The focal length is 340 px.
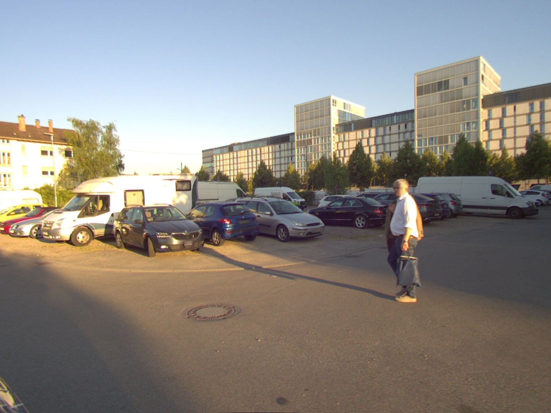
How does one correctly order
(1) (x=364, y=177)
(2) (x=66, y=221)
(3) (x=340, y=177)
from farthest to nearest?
(1) (x=364, y=177)
(3) (x=340, y=177)
(2) (x=66, y=221)

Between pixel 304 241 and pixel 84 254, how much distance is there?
7226 mm

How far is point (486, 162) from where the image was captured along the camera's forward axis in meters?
36.8

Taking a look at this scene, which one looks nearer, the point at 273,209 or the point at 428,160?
the point at 273,209

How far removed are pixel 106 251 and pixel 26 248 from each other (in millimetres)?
3935

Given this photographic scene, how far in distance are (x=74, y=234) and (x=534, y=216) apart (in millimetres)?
25096

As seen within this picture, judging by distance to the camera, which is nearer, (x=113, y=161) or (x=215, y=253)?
(x=215, y=253)

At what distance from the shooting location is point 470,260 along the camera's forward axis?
8.22 m

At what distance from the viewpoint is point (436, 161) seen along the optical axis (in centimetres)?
7520

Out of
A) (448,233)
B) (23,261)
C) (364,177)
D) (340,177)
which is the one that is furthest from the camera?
(364,177)

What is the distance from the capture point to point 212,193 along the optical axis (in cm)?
2104

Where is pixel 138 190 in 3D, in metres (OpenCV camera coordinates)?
(-5.71, -0.64, 14.05)

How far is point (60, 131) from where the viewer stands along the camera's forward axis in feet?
174

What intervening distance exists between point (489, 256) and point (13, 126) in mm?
59386

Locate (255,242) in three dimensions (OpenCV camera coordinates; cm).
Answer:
(-70, 121, 1199)

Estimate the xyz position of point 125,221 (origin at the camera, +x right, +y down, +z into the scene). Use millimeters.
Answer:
(-4855, 475, 10887)

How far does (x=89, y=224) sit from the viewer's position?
1255 cm

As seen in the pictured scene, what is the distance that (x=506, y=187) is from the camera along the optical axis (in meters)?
21.2

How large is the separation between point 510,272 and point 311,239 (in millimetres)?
6761

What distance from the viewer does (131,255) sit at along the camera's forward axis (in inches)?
389

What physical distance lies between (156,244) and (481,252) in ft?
28.5

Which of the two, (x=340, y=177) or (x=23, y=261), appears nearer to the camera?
(x=23, y=261)

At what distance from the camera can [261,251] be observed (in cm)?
1039
